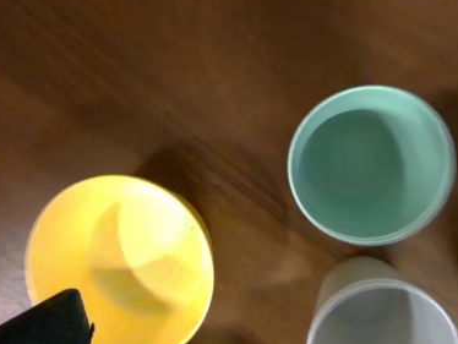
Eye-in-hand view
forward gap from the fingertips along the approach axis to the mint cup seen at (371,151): 16.7 centimetres
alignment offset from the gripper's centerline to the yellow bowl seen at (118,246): 11.7 centimetres left, 10.3 centimetres down
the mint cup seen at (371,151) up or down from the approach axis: Down
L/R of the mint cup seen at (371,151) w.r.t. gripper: Right
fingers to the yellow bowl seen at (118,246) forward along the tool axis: 15.9 centimetres
